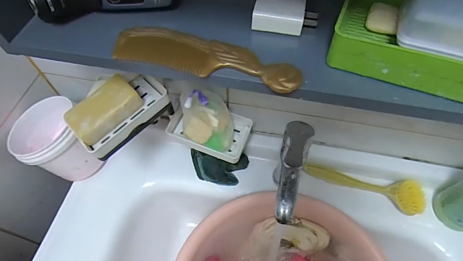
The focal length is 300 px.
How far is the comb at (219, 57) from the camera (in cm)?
30.1
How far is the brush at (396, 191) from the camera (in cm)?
54.3
